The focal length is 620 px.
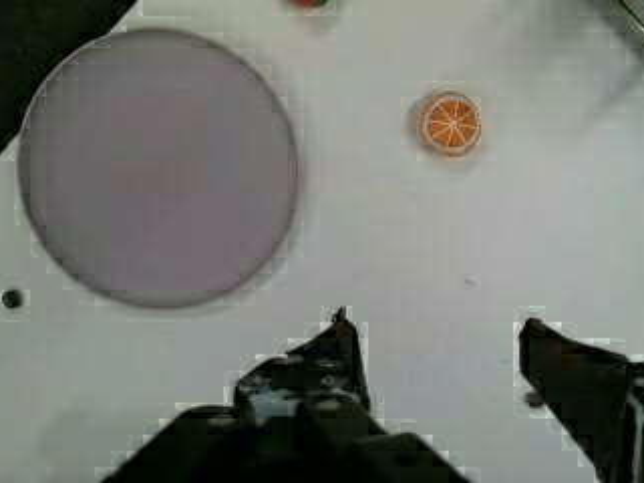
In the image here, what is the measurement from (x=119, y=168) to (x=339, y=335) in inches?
15.14

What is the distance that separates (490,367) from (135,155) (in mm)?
337

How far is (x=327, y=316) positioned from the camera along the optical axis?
52.4 cm

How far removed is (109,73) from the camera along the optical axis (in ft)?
1.575

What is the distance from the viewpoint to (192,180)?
49.3cm

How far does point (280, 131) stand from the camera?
49.8 centimetres

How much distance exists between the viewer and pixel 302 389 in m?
0.119

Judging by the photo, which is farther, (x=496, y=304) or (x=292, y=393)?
(x=496, y=304)

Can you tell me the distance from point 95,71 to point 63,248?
0.459ft

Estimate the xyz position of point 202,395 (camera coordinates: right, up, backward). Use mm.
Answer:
(-101, -130, -525)

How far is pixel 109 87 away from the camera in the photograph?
0.480m

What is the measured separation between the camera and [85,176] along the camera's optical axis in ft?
1.590

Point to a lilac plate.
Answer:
(157, 168)

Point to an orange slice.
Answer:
[451, 123]

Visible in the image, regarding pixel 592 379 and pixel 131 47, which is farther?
pixel 131 47

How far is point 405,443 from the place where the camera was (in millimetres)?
89

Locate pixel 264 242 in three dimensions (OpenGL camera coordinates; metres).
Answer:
(-0.046, -0.001, -0.500)

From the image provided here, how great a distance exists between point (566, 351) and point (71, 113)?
0.430 metres
